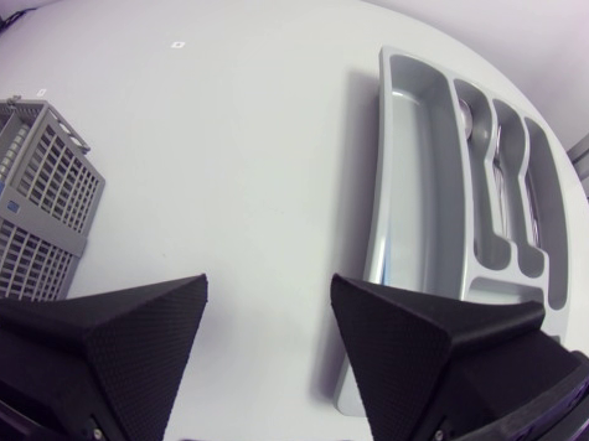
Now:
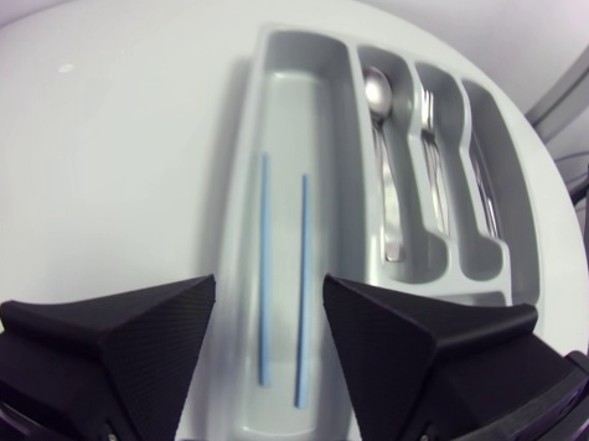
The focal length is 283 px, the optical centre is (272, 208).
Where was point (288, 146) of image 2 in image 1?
[399, 153]
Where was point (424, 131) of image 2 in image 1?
[494, 158]
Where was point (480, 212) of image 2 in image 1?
[530, 228]
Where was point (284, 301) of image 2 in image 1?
[395, 275]
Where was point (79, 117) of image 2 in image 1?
[206, 93]
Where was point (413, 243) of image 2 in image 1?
[484, 241]
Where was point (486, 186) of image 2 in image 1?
[534, 210]
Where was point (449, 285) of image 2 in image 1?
[509, 275]
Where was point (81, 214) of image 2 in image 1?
[217, 182]
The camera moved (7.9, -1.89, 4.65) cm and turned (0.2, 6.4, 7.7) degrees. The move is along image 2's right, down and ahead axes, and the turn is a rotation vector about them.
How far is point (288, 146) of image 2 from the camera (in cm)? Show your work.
In image 1: (399, 153)
Lens distortion: too large to triangulate
Depth ~ 23.8 cm
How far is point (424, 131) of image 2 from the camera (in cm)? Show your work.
In image 1: (494, 158)
Lens distortion: too large to triangulate
Depth ~ 25.8 cm
